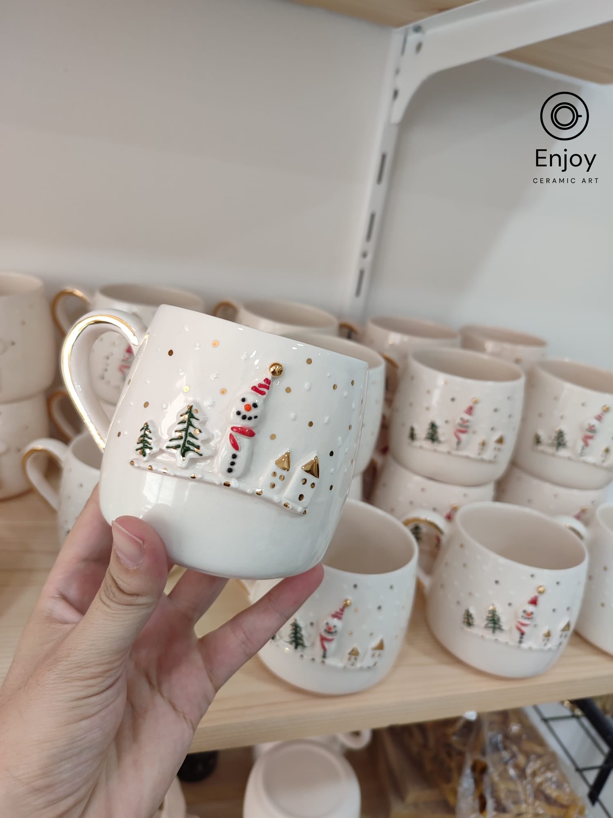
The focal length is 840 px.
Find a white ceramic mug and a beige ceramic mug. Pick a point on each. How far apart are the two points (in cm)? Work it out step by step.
White ceramic mug: at (223, 437), depth ≈ 30.7 cm
Beige ceramic mug: at (506, 589), depth ≈ 45.8 cm
Offset across the image ≈ 16.5 cm
Depth offset = 45.8 − 30.7 = 15.1 cm
Total distance = √(offset across the image² + depth offset²) = √(16.5² + 15.1²) = 22.4 cm
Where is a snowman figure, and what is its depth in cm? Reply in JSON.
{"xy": [242, 431], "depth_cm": 30.7}
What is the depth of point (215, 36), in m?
0.548
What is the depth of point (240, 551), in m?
0.316
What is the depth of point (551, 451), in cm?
57.3
